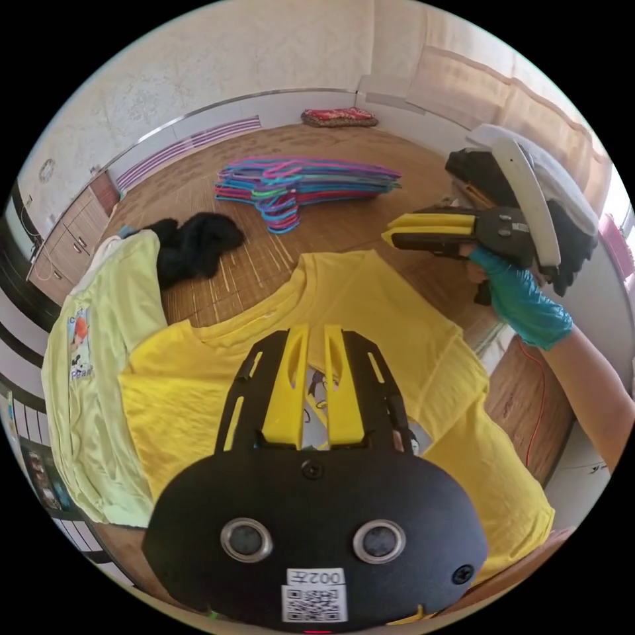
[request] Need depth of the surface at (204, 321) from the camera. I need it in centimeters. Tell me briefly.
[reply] Depth: 27.8 cm.
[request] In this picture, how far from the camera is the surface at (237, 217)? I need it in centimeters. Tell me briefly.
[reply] Roughly 40.6 cm.
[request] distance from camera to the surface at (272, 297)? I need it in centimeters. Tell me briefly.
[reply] Close to 29.4 cm.
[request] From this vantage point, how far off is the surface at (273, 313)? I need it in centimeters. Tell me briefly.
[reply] Maybe 28.0 cm.
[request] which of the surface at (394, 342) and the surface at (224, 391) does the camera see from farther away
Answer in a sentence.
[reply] That's the surface at (394, 342).
